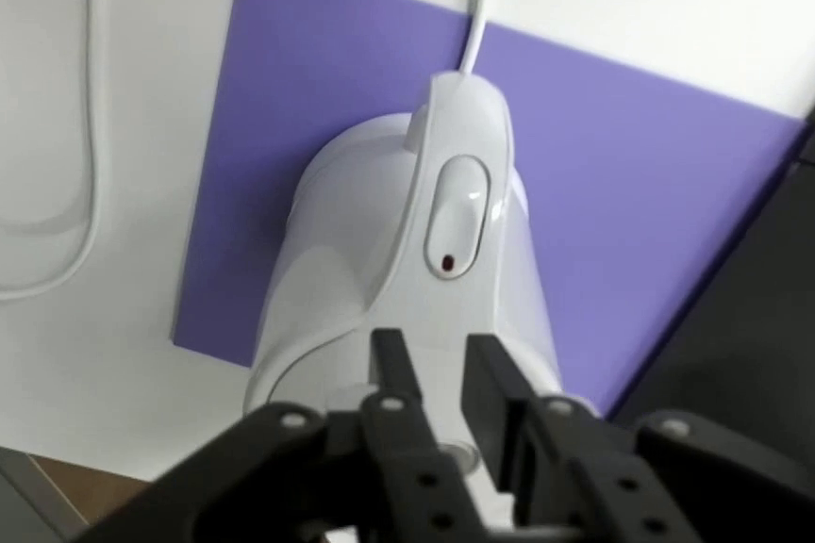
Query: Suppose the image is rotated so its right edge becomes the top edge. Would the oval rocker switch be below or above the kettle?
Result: above
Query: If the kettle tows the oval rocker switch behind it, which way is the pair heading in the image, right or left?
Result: left
